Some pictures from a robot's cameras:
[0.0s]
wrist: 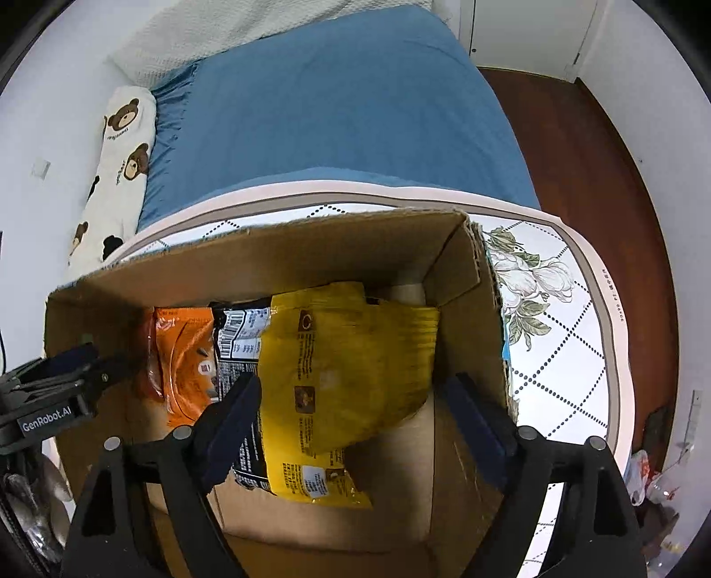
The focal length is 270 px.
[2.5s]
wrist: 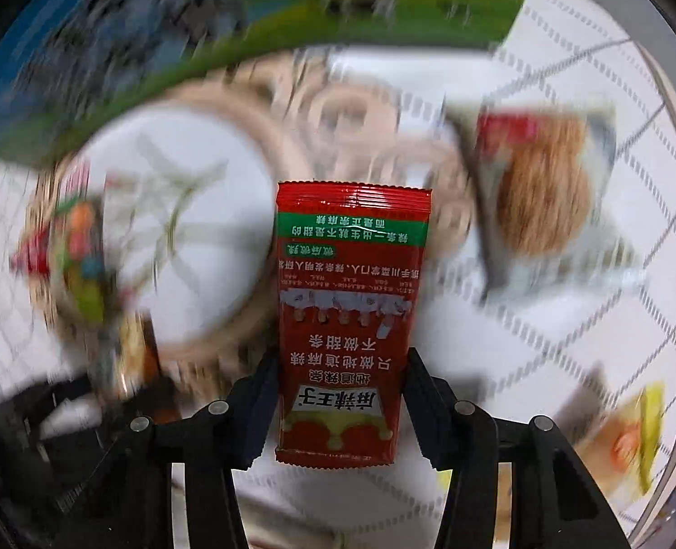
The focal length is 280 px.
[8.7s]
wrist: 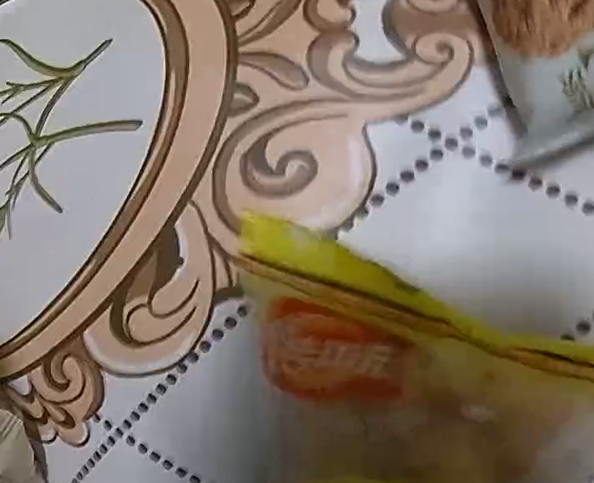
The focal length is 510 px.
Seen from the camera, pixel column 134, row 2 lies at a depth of 0.14 m.
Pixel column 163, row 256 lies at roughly 0.13 m from the camera.
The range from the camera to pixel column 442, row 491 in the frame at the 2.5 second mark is 0.11 m.
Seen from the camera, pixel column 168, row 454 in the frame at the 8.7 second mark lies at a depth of 0.12 m.
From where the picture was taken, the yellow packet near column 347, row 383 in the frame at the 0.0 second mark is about 0.16 m away.
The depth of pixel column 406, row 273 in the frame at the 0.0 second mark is 0.17 m.
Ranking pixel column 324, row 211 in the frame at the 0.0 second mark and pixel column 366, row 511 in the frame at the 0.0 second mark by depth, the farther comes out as pixel column 324, row 211 in the frame at the 0.0 second mark.
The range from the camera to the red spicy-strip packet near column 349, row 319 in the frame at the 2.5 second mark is 0.10 m.
